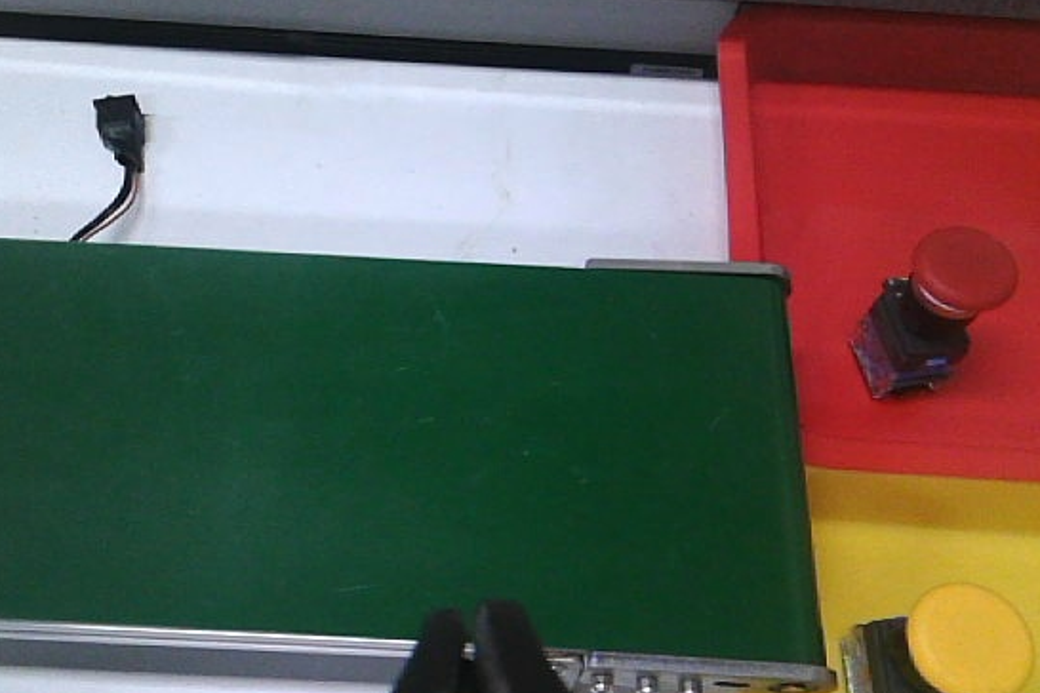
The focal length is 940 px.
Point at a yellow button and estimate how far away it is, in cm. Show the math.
Pixel: (943, 657)
Edge pixels: (939, 691), (1002, 596)
Size in pixels = √((1002 - 939)² + (691 - 596)²) = 114 px
True size ≈ 3.8 cm
Distance from the camera = focal length · true size / size in pixels = 940 · 3.8 / 114 = 31.3 cm
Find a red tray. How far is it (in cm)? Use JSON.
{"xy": [818, 181], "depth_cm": 47.1}
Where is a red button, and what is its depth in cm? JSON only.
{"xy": [932, 305], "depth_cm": 36.0}
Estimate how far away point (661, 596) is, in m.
0.31
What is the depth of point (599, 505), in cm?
32.1
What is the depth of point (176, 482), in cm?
32.3
